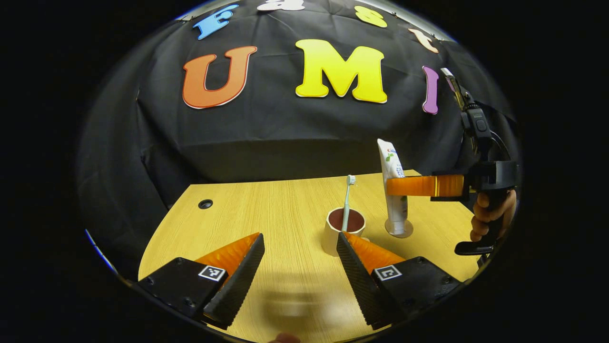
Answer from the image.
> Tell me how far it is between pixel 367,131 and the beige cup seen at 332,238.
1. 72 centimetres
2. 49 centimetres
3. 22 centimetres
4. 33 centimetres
2.
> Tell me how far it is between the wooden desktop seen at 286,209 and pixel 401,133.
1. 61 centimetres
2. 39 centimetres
1.
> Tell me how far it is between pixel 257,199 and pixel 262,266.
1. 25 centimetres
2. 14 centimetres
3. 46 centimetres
1.
